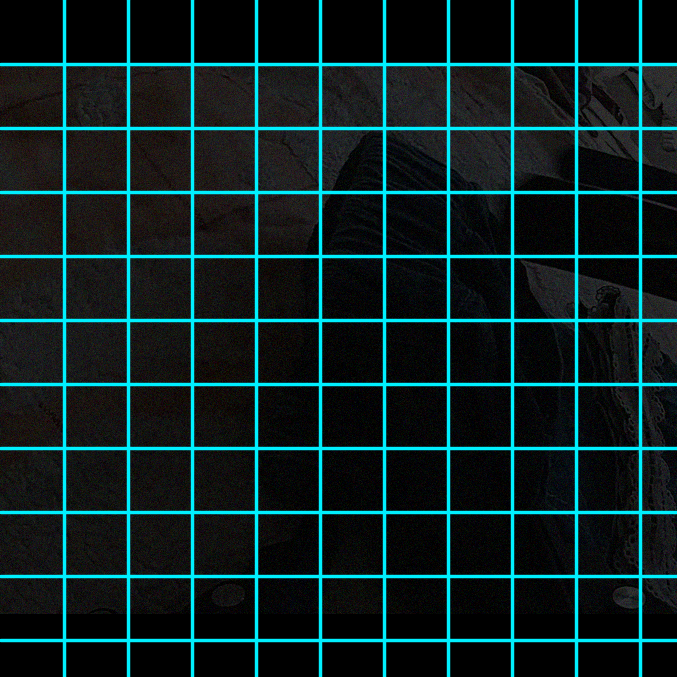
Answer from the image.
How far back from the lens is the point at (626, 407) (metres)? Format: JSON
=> {"value_m": 0.186}
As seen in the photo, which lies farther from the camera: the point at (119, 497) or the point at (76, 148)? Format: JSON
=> {"value": "point at (76, 148)"}
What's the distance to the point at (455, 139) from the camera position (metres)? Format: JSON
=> {"value_m": 0.313}
